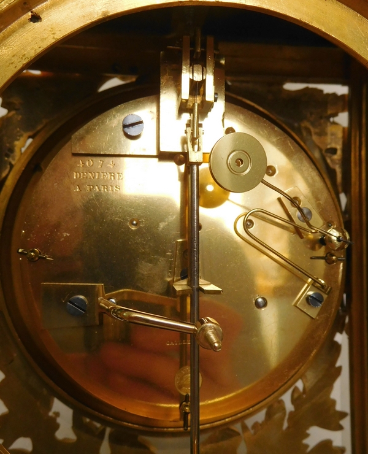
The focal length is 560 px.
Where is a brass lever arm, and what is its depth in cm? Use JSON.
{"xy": [199, 329], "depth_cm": 13.8}
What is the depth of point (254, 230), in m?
0.169
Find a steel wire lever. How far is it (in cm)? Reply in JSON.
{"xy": [274, 251], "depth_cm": 16.6}
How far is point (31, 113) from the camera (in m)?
0.173
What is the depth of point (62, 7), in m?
0.135
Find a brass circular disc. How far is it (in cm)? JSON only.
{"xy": [238, 162], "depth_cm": 15.2}
